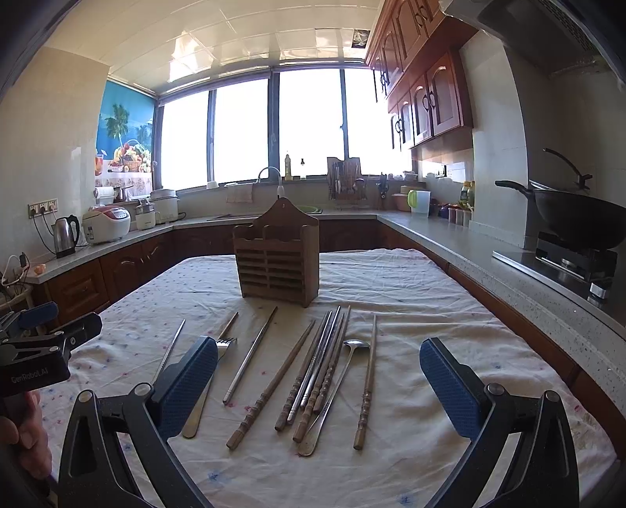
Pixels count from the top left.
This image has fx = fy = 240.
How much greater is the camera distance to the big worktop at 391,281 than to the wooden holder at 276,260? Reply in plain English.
Measured from the camera, the big worktop at 391,281 sits behind the wooden holder at 276,260 by 0.097 metres.
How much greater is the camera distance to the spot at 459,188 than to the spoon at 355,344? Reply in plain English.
Measured from the camera, the spot at 459,188 sits behind the spoon at 355,344 by 0.983 metres.
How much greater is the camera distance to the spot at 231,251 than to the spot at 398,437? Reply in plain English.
Measured from the camera, the spot at 231,251 sits behind the spot at 398,437 by 1.375 metres.
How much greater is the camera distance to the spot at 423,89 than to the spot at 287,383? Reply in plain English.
Measured from the camera, the spot at 423,89 sits behind the spot at 287,383 by 0.759 metres.
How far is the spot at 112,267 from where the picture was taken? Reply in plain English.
The estimated depth of the spot at 112,267 from the camera is 0.920 metres.
